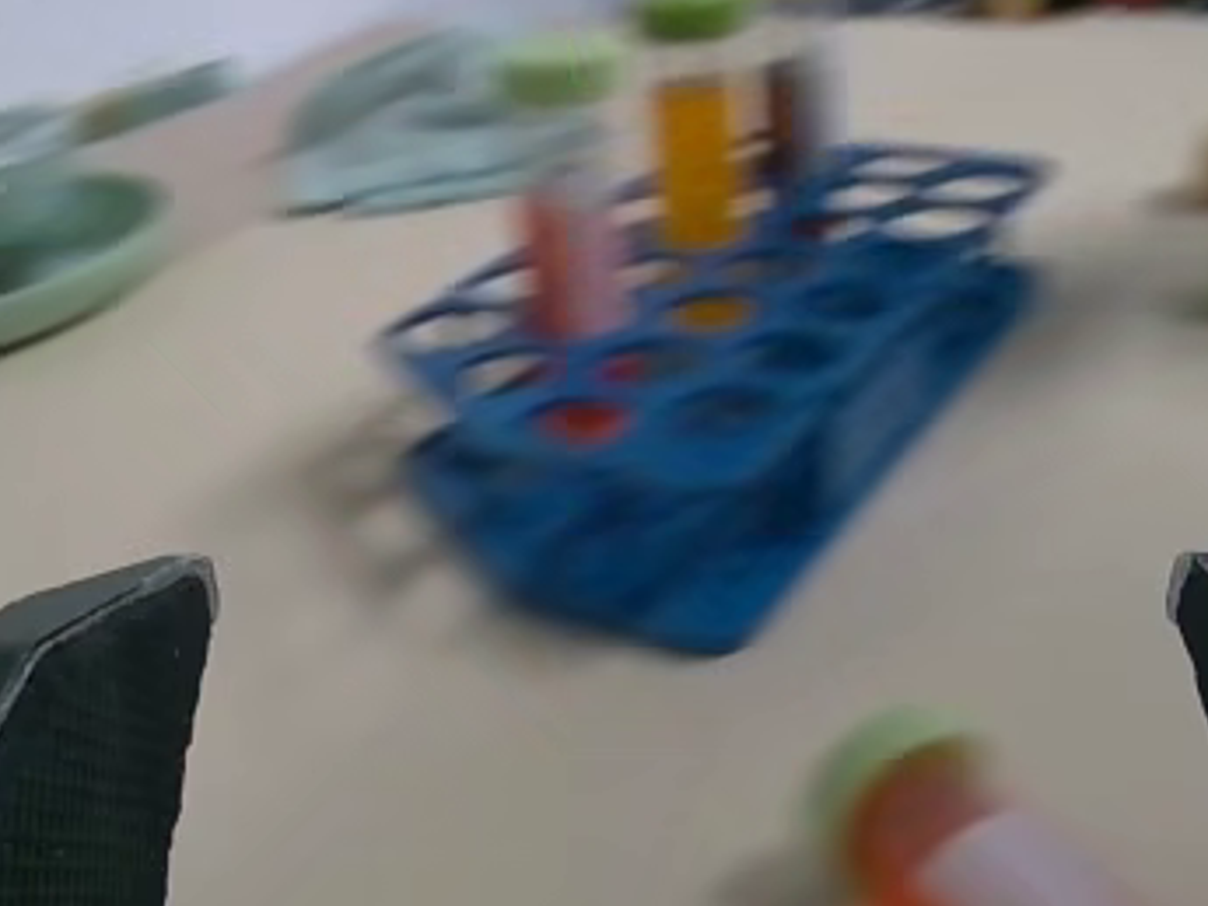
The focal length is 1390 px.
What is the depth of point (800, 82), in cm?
44.9
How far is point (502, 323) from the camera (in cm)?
38.0
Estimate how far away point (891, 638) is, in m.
0.31
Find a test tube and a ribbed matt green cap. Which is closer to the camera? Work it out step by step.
Test tube: at (695, 15), depth ~ 38.1 cm
Ribbed matt green cap: at (873, 750), depth ~ 23.5 cm
Compare the depths: 23.5 < 38.1
Closer: ribbed matt green cap
